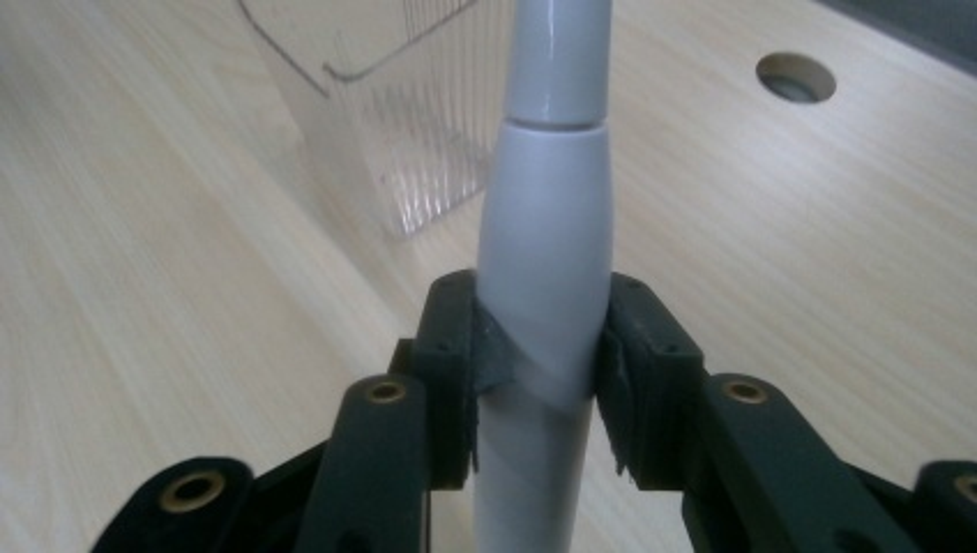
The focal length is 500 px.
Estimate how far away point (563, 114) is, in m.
0.075
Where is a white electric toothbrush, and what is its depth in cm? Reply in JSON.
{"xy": [547, 224], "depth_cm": 7.9}
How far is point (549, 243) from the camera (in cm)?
8.0
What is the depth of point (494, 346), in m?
0.089
